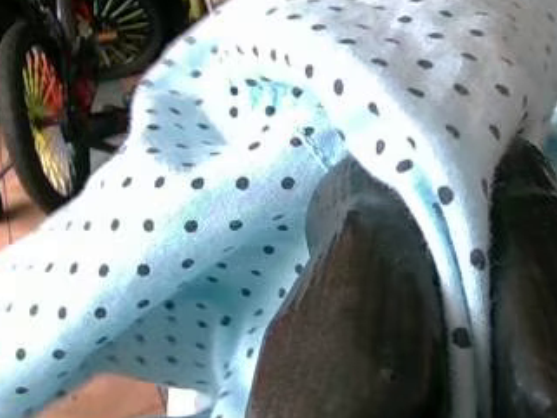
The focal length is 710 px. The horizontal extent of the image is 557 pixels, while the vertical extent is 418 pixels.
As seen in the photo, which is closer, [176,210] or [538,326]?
[538,326]

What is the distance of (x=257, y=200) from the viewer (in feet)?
0.316

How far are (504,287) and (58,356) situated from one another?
0.077 metres

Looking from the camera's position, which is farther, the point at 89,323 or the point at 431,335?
the point at 89,323

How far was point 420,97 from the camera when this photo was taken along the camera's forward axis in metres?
0.071

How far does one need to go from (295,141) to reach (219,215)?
16mm

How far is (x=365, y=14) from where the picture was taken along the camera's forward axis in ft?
0.286

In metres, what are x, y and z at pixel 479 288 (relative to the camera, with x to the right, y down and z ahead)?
(0.018, 0.007, 0.061)

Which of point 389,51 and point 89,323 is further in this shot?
point 89,323

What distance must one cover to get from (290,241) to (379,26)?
0.106ft

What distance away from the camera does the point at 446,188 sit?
0.065m

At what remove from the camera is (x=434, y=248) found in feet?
0.209

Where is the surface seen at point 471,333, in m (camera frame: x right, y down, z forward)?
(0.017, 0.011, 0.061)

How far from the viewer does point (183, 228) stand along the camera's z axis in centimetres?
10.0

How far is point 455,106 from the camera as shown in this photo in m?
0.072

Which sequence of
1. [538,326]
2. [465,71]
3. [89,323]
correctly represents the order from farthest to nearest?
1. [89,323]
2. [465,71]
3. [538,326]

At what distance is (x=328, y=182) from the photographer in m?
0.078

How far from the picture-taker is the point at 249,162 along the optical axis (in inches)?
3.83

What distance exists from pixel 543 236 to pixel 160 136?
0.065 meters

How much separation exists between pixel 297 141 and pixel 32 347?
0.054 metres

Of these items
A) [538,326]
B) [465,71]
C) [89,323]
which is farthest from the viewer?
[89,323]

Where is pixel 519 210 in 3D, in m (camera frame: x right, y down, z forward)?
(0.023, 0.000, 0.064)
